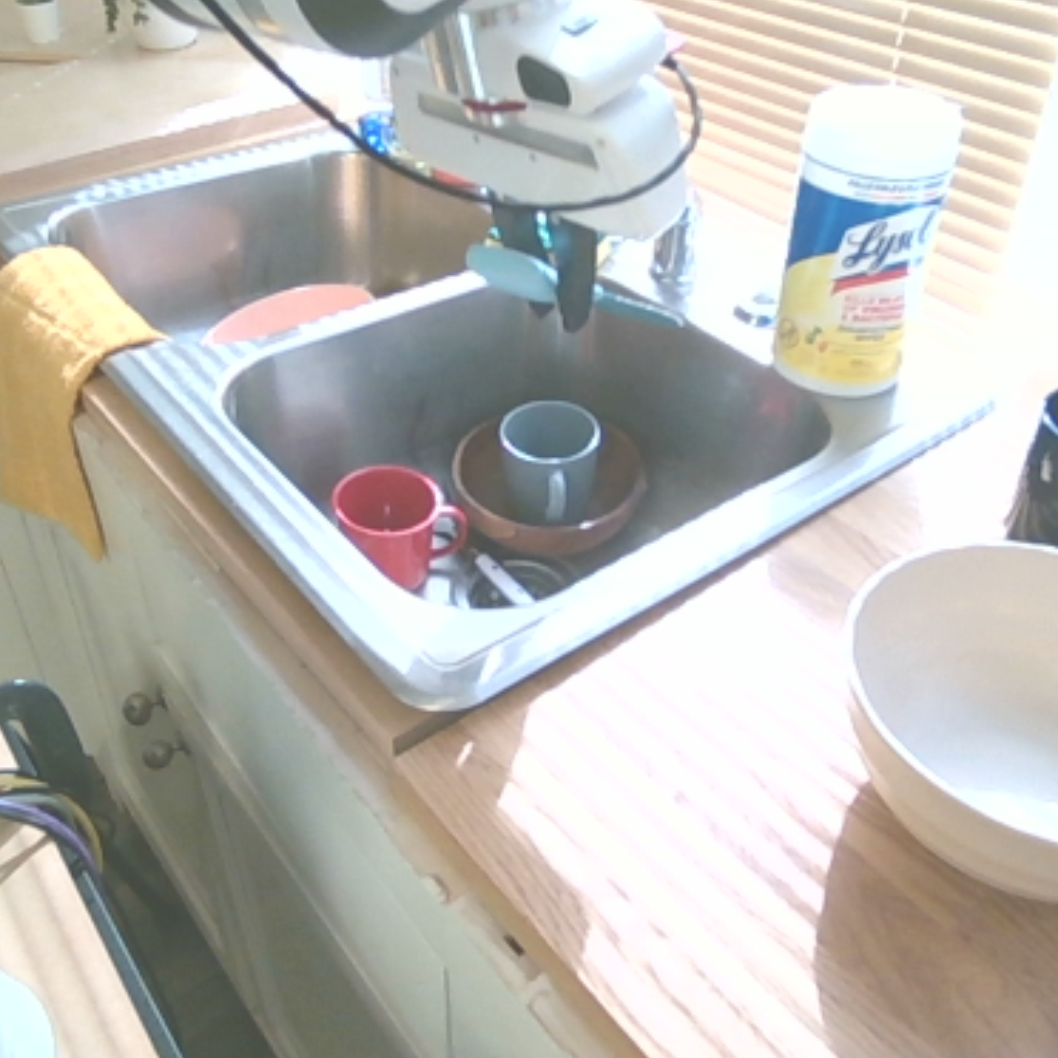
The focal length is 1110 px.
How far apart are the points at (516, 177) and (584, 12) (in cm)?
10.8
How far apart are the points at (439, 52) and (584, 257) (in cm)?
15.3
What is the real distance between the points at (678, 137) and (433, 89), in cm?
15.8
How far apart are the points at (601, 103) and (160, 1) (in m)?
0.213
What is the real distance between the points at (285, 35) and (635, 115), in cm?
16.8
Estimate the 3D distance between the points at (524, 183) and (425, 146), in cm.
8.7
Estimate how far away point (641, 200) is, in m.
0.556
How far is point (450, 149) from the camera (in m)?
0.656
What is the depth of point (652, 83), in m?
0.547
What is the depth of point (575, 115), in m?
0.540
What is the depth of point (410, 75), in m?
0.639
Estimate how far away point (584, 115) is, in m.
0.537
